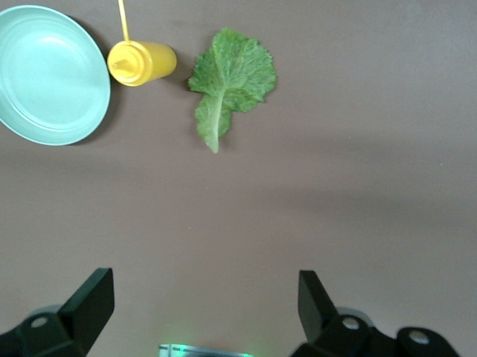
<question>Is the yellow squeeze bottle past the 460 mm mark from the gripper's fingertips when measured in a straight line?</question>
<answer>No</answer>
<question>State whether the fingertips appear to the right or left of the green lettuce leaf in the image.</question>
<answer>Left</answer>
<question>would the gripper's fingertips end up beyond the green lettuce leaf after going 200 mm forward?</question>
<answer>No</answer>
